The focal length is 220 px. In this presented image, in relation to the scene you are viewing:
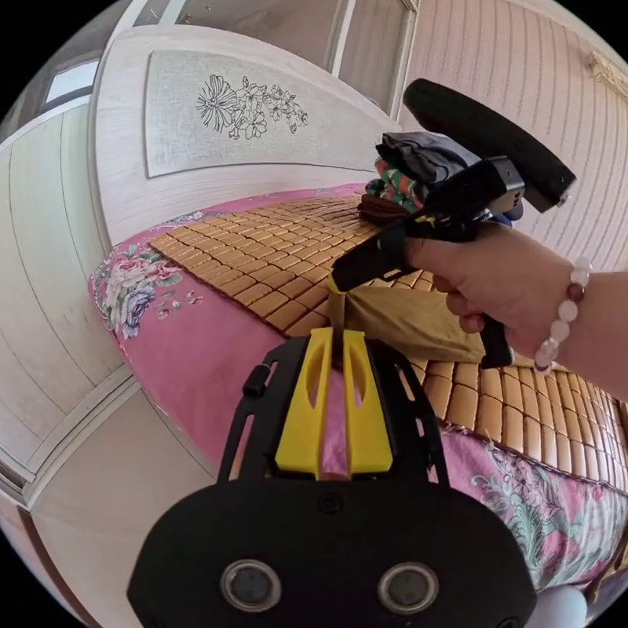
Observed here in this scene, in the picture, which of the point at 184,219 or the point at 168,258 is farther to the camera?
the point at 184,219

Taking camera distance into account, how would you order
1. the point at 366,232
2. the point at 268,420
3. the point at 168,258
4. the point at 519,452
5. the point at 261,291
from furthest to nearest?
1. the point at 366,232
2. the point at 168,258
3. the point at 261,291
4. the point at 519,452
5. the point at 268,420

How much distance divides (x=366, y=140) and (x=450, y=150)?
94.1cm

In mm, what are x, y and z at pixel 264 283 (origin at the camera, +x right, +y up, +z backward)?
(-64, 39, -281)

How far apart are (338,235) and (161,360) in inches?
15.20

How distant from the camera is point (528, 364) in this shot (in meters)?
0.181

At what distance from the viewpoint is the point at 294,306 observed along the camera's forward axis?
24.7 centimetres

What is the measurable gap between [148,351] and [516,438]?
1.184 feet

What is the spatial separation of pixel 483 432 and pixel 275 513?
0.180 metres

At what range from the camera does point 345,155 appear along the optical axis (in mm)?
930

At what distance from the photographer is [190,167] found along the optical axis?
0.487 m

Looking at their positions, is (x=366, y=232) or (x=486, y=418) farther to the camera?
(x=366, y=232)

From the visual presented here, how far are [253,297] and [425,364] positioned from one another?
0.200 m

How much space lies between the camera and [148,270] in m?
0.310

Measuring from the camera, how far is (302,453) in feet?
0.199

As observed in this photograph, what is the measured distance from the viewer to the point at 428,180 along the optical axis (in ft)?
1.111

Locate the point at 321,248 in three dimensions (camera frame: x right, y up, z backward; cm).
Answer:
(1.2, 11.6, -38.2)

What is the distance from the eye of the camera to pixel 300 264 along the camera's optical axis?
1.069ft

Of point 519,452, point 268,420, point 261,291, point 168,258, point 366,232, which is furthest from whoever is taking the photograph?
point 366,232

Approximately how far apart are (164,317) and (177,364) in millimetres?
78

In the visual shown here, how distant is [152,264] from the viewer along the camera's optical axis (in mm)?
327

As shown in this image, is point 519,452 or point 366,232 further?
point 366,232

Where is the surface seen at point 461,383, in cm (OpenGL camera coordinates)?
(13.8, -6.4, -17.0)
